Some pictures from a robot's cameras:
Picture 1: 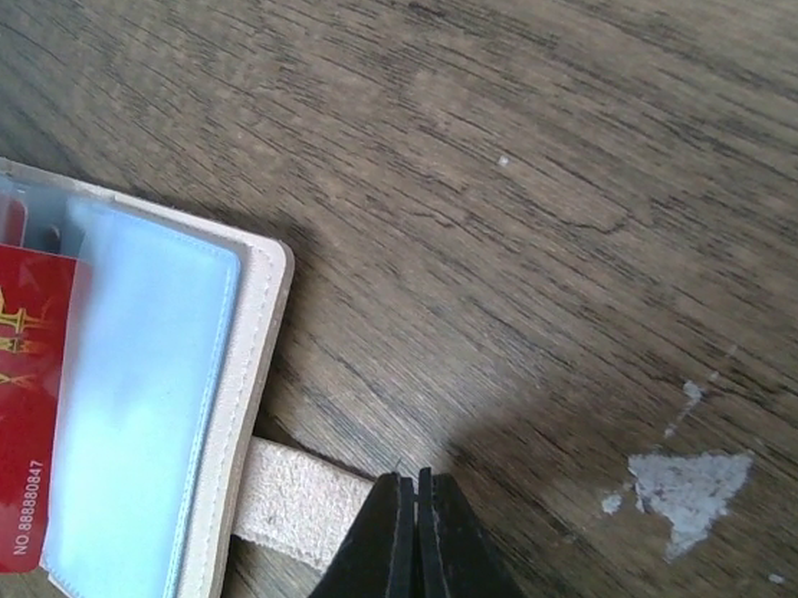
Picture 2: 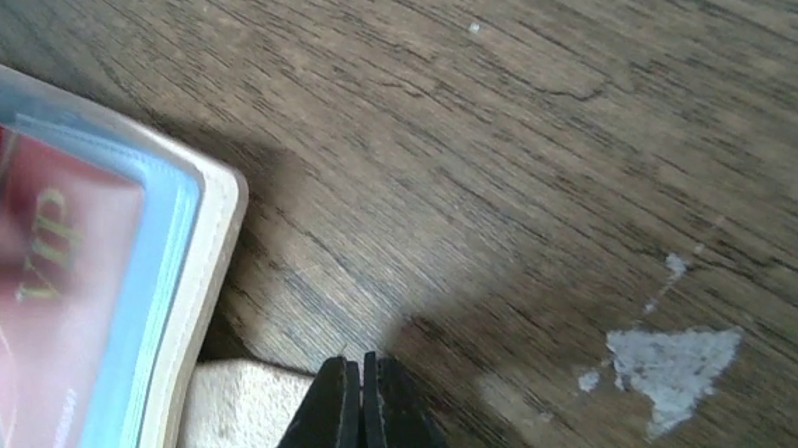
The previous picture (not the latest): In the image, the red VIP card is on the left.
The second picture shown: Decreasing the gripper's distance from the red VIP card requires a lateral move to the left.
